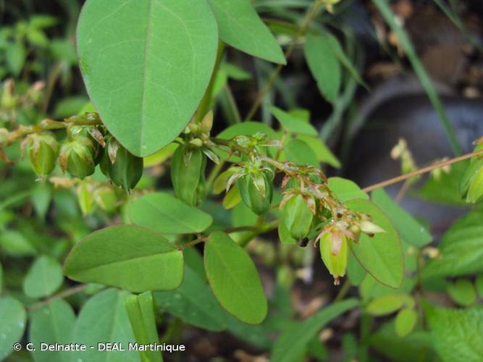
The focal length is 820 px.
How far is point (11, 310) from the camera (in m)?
0.161
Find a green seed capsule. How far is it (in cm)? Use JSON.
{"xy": [189, 174], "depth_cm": 13.2}
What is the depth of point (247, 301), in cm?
13.9
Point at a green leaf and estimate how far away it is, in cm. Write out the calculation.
Position in the image: (127, 260)
Endpoints: (69, 255), (182, 264)
Apparent span = √((182 - 69)² + (264 - 255)²) = 113 px
True span ≈ 1.8 cm
Distance = focal length × true span / apparent span = 820 × 1.8 / 113 = 13.1 cm
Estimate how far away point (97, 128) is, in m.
0.127
